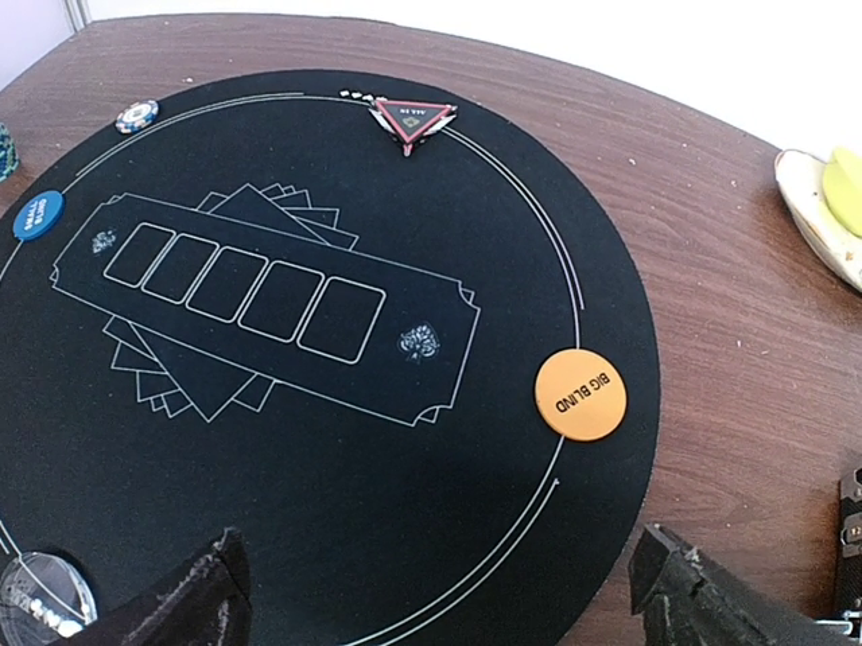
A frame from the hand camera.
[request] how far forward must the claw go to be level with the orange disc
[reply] 4.8 in.
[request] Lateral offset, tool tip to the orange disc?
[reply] Right by 2.7 in.
